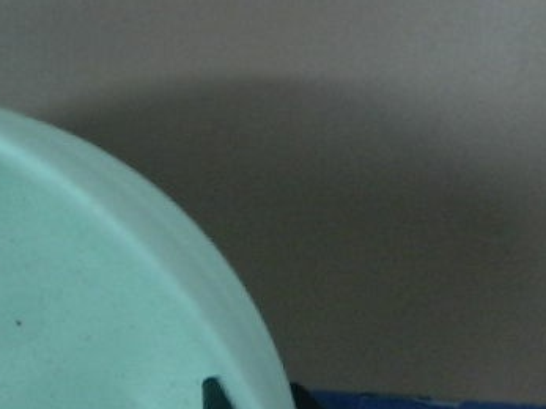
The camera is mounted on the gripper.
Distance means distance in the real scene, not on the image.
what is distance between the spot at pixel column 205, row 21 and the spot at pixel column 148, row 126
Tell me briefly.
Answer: 1.1 inches
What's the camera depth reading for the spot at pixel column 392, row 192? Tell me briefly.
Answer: 7.0 inches from the camera.
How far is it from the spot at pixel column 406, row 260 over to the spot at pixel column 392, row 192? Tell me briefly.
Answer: Best guess: 0.7 inches.
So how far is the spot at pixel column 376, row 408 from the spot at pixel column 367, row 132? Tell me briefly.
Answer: Just about 2.8 inches.
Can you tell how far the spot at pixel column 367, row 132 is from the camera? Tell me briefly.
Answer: Estimated at 6.9 inches.
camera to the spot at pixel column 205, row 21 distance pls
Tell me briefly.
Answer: Roughly 6.6 inches from the viewpoint.
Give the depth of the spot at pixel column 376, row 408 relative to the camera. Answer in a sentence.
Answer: It's roughly 7.5 inches from the lens.
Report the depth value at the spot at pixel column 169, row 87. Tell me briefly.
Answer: Roughly 6.7 inches.
